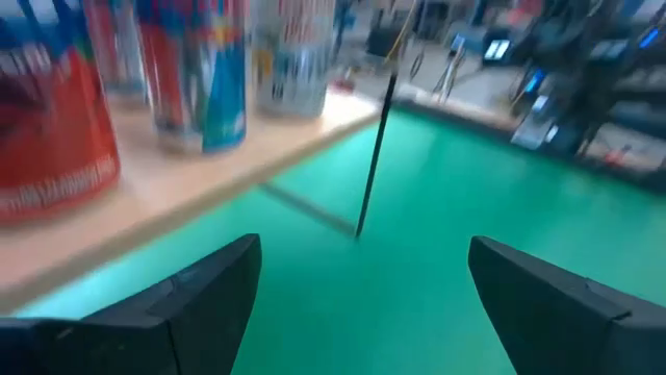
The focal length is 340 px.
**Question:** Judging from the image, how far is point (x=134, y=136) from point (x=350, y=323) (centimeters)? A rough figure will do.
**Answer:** 21 cm.

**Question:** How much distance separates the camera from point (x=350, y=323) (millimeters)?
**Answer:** 277 mm.

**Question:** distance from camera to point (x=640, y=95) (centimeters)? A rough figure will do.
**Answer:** 56 cm.

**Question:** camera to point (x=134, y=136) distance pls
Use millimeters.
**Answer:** 202 mm.

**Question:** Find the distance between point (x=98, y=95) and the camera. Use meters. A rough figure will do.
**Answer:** 0.14 m.

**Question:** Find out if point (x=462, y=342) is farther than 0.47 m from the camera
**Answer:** No.

